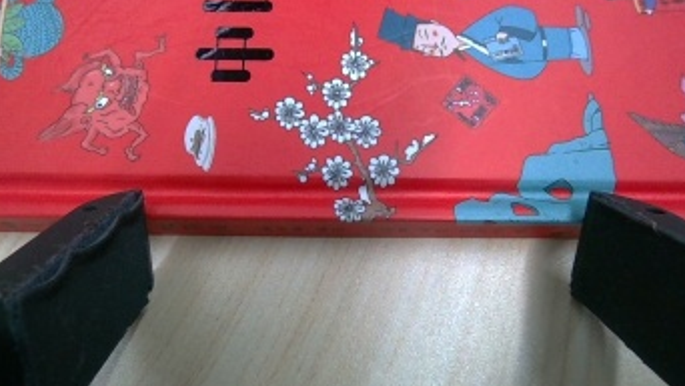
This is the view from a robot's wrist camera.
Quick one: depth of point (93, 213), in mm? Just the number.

70

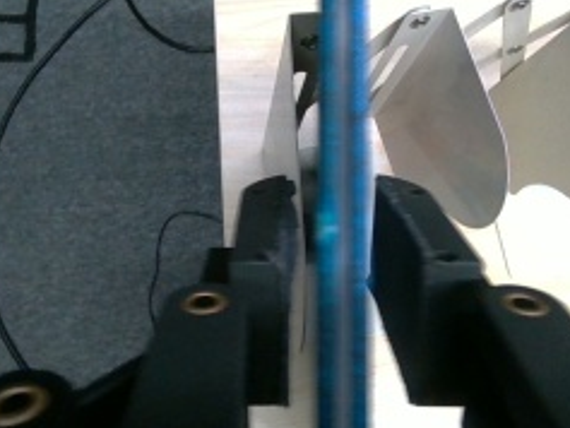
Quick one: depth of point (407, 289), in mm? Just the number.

84

